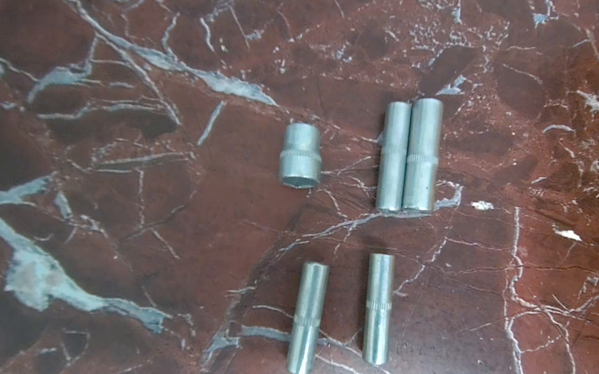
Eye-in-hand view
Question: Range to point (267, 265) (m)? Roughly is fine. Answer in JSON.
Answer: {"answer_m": 0.15}

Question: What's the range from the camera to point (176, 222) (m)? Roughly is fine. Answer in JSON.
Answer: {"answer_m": 0.15}

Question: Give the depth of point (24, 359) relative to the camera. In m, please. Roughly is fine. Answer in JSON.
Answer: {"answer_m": 0.15}

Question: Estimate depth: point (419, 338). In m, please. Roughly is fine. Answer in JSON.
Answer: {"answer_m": 0.15}

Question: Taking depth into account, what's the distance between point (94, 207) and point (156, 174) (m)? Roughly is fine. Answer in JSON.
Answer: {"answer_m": 0.03}

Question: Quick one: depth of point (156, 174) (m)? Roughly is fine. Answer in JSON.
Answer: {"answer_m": 0.16}

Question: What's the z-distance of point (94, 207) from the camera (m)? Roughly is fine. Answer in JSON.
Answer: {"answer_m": 0.16}

